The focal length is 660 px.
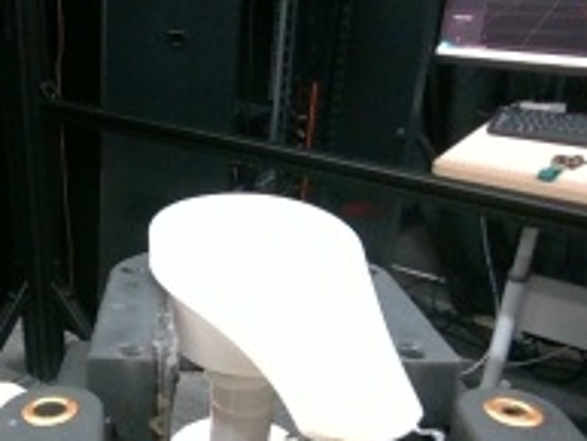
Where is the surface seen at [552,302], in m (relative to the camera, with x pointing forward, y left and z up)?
(1.603, -0.578, -0.191)

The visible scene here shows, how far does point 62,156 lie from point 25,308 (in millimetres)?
398

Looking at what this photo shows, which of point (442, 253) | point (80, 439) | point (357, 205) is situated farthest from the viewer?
point (442, 253)

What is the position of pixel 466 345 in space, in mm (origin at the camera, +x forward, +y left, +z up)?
(2016, -497, -369)

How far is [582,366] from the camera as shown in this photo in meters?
1.925

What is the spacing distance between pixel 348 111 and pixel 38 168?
829 millimetres

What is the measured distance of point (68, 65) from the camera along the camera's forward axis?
1558 mm

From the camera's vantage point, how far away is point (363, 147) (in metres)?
1.743

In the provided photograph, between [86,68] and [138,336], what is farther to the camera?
[86,68]

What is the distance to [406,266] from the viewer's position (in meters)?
2.198

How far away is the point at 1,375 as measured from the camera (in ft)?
5.617

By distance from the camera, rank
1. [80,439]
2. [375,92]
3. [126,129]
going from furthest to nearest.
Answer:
[375,92] → [126,129] → [80,439]

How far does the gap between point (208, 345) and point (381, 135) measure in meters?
1.603

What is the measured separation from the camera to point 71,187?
171.0cm

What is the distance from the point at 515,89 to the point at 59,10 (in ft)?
3.660

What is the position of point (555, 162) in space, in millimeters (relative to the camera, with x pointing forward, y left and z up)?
(1213, -435, 95)

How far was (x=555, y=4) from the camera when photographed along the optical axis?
141.0 cm

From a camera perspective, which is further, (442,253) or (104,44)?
(442,253)

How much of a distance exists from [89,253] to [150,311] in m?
1.820

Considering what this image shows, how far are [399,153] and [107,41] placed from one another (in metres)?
0.745

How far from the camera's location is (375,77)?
5.588 ft

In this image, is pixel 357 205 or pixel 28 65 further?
pixel 357 205

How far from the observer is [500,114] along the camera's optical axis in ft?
4.843
